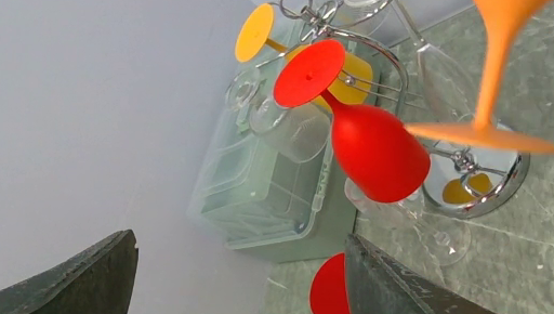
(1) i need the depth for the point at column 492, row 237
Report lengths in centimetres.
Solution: 58.5 centimetres
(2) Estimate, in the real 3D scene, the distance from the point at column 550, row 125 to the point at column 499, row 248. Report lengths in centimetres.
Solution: 17.5 centimetres
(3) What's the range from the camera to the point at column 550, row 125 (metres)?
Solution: 0.611 metres
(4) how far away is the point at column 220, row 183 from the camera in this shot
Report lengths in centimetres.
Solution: 74.9 centimetres
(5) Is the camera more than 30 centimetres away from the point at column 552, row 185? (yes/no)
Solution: Yes
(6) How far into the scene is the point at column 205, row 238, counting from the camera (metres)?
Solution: 0.812 metres
